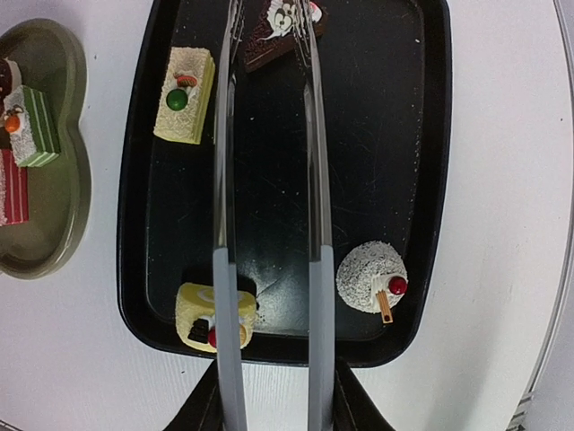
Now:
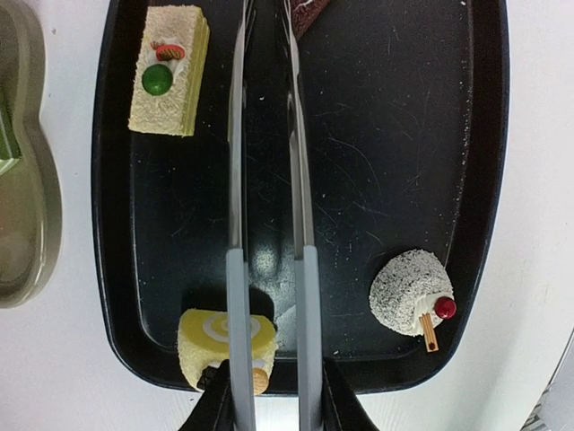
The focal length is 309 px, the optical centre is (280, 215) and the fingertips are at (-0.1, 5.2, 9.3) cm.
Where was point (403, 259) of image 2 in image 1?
[363, 247]
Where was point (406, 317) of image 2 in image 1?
[365, 293]
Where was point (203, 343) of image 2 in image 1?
[195, 301]
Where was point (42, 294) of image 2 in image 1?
[63, 269]
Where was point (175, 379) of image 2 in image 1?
[170, 343]
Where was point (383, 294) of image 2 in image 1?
[346, 274]
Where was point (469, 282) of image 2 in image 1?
[424, 269]
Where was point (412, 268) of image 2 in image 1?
[369, 253]
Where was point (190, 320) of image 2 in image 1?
[187, 288]
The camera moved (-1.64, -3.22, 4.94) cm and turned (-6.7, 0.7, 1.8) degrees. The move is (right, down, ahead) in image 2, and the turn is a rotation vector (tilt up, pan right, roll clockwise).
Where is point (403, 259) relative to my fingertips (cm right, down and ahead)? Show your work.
In image 1: (363, 247)
Lens distortion: small
Without the rotation = (363, 247) rotated by (6.7, -0.7, -1.8) degrees = (359, 208)
Shift in y = 208 - 259 = -51 px
Pixels from centre = 208 - 215 = -7 px
Depth = (focal length * move down - pixels from centre * move ahead) / shift = (309 * (-3.22) - (-7) * 4.94) / (-51) = (-994.98 - (-34.58)) / (-51) = -960.4 / (-51) = 18.8 cm
Right of the camera: about 7.9 cm
Down from the camera: about 2.9 cm
From the fingertips = (right, down, depth) - fingertips = (7.9, 2.9, 18.8) - (-0.1, 5.2, 9.3) = (8.0, -2.3, 9.5) cm
If I closed now, would that point be between the fingertips? no
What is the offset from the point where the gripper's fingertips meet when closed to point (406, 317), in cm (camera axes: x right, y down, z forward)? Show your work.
In image 1: (365, 293)
Lens distortion: too large to triangulate
Depth: about 16.8 cm
Right of the camera: about 7.6 cm
Down from the camera: about 6.1 cm
From the fingertips = (right, down, depth) - fingertips = (7.6, 6.1, 16.8) - (-0.1, 5.2, 9.3) = (7.7, 0.9, 7.5) cm
If I closed now, would that point be between the fingertips? no
